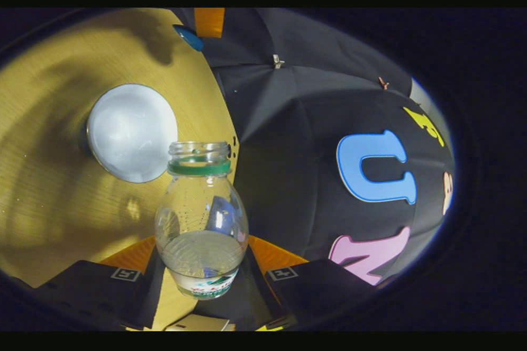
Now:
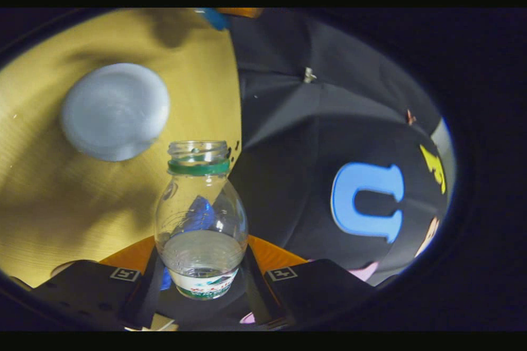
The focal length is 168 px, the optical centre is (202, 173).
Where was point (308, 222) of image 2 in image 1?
[322, 197]
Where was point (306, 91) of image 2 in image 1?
[280, 76]
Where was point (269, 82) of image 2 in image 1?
[243, 74]
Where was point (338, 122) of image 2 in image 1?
[321, 98]
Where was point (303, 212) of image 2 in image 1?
[315, 189]
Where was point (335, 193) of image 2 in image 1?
[342, 166]
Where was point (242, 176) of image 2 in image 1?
[248, 170]
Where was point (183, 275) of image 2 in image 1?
moved
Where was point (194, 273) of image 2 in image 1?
moved
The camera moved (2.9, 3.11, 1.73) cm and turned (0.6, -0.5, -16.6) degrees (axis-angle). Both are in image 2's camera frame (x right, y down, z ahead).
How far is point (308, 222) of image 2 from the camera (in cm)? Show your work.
Same point in image 1: (322, 197)
Lens distortion: too large to triangulate
Depth by eye ≈ 39.7 cm
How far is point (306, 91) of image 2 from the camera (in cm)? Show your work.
Same point in image 1: (280, 76)
Lens distortion: too large to triangulate
Depth by eye ≈ 45.9 cm
